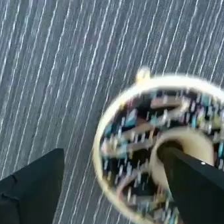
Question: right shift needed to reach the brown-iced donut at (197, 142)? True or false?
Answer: true

